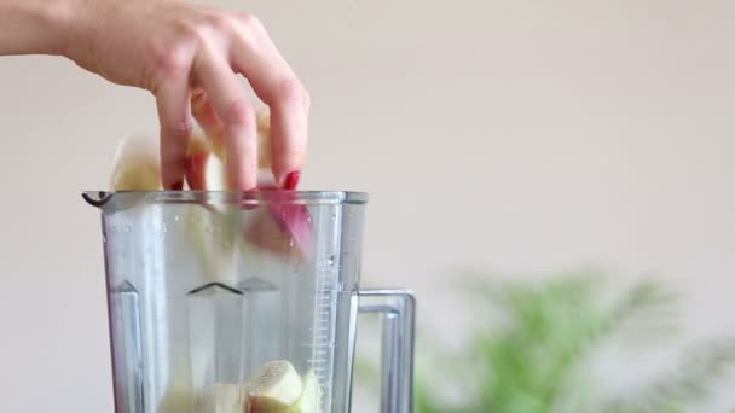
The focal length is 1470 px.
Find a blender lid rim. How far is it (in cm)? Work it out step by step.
Pixel: (220, 197)
Opposite edges: (82, 197), (368, 197)
Size in pixels = 368 - 82 = 286 px
Actual size ≈ 15.5 cm
Depth = focal length · actual size / size in pixels = 1470 · 15.5 / 286 = 79.7 cm
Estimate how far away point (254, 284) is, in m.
0.807
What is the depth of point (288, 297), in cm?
81.9
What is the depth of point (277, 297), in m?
0.815
